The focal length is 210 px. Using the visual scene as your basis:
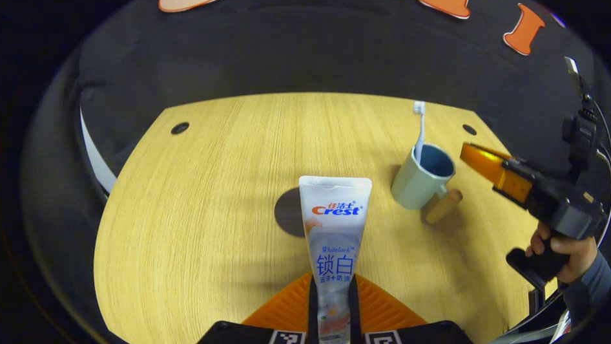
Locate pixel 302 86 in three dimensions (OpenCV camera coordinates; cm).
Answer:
(-1.7, -31.7, 62.9)

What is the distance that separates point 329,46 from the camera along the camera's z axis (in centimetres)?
49.3

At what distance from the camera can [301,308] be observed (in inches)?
3.34

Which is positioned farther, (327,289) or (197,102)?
(197,102)

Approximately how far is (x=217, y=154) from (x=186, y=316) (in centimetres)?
36.9

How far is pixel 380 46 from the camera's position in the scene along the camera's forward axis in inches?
18.70

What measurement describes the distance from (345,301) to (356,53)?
25.45 inches

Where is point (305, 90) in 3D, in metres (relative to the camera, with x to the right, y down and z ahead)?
(-0.006, -0.308, 0.645)

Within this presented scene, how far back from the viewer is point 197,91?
1.988 ft

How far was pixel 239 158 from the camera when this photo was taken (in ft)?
1.388

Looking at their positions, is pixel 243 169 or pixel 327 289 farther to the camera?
pixel 243 169

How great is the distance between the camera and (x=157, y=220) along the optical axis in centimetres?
32.1

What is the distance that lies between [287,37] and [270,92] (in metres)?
0.229

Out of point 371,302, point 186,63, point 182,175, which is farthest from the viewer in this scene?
point 186,63

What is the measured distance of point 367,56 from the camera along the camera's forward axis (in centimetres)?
51.3

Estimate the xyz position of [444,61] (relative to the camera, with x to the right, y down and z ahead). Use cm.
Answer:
(43.6, -43.8, 47.9)

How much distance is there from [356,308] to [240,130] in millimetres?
495

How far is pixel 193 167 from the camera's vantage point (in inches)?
16.25

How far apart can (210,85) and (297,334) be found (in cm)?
74.2

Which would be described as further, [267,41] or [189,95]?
[189,95]

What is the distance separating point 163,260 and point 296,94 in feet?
2.027

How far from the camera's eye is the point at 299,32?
17.73 inches

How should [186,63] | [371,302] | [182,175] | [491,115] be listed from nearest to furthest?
[371,302], [182,175], [186,63], [491,115]
